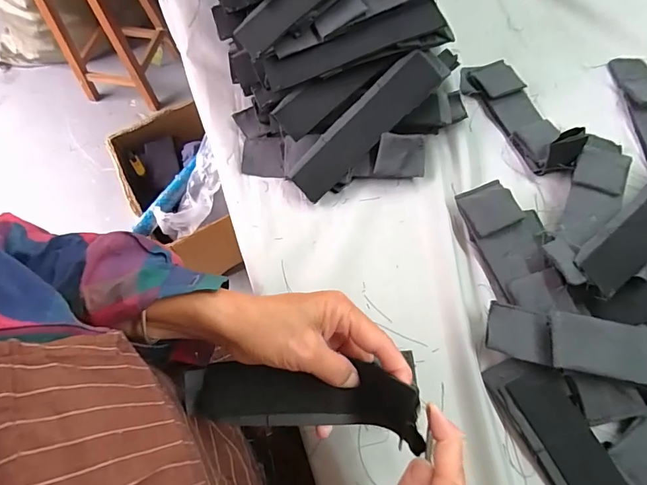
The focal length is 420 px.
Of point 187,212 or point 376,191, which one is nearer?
point 376,191

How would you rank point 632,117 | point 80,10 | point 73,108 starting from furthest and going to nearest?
1. point 73,108
2. point 80,10
3. point 632,117

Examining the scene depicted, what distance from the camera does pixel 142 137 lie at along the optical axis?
1164 mm

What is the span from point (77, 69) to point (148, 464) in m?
1.694

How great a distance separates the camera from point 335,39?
0.433 meters

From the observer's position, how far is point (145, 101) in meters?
1.548

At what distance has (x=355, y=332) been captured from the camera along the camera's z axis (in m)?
0.288

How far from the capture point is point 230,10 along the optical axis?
1.482ft

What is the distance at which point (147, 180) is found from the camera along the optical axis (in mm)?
1166

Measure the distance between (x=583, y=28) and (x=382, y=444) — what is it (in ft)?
1.861

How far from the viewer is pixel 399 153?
443mm

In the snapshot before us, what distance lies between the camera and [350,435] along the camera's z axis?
354 mm

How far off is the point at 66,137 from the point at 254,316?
1.556 meters

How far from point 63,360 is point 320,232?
0.930 feet

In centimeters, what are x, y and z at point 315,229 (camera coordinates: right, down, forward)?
(-0.9, -1.3, 43.8)

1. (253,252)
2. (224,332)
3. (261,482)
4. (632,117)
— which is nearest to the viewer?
(224,332)

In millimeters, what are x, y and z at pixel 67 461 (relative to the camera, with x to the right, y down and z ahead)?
(-99, 85, 160)

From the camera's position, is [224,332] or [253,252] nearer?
[224,332]

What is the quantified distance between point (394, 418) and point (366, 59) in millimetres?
344

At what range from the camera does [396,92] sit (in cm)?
44.3

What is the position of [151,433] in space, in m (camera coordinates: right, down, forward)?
(-0.086, 0.095, 0.207)

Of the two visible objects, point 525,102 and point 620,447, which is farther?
point 525,102

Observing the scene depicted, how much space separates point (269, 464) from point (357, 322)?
0.767 feet
